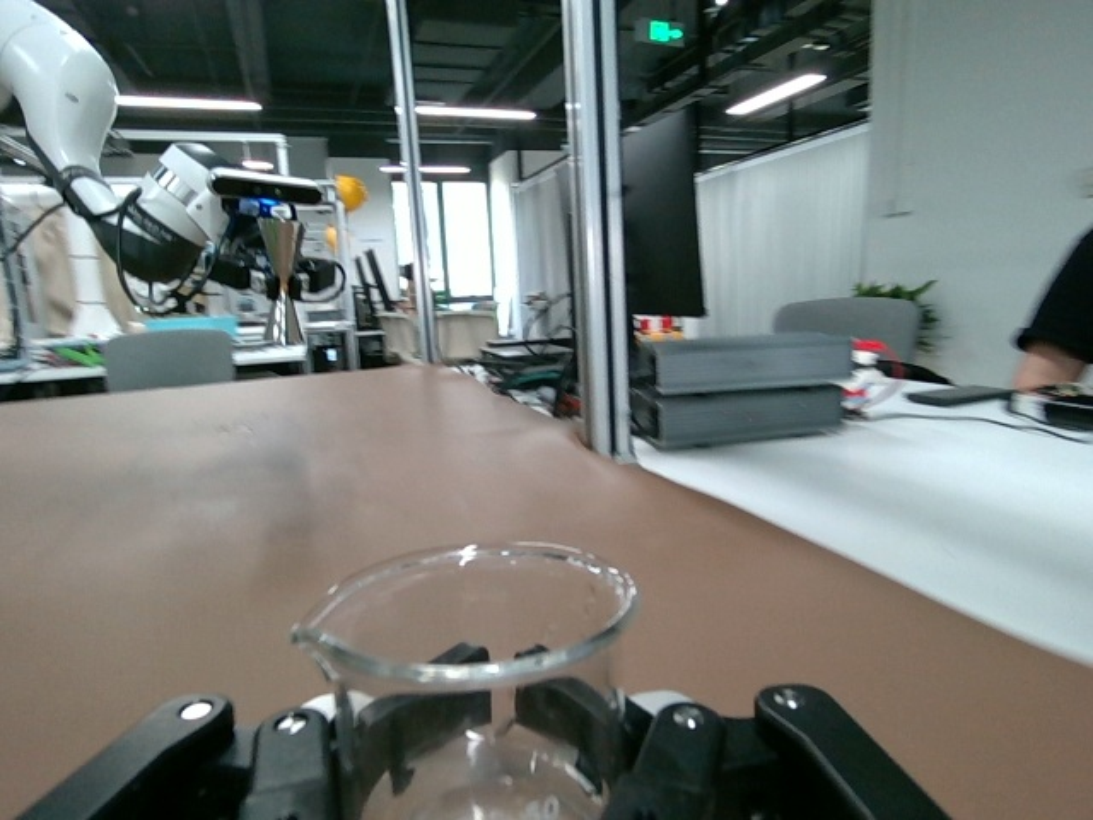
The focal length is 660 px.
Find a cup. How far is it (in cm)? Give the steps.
Position in the image: (490, 670)
Edges: (328, 681), (612, 681)
Apparent span = 612 - 328 = 284 px
Physical span: about 4.6 cm
Depth = focal length * physical span / apparent span = 660 * 4.6 / 284 = 10.7 cm
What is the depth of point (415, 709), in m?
0.100
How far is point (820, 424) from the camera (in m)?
0.815
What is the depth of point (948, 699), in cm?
28.5
